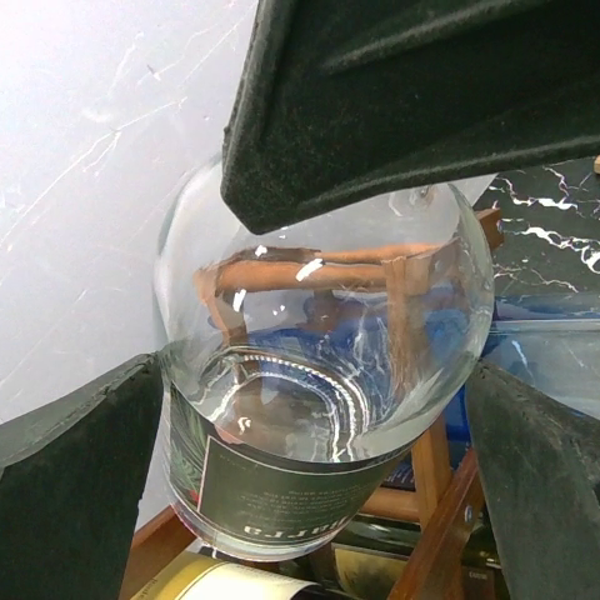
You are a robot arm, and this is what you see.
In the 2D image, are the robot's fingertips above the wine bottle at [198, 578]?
yes
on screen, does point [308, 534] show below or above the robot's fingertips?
below
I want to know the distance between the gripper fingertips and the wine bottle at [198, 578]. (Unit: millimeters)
around 151 mm
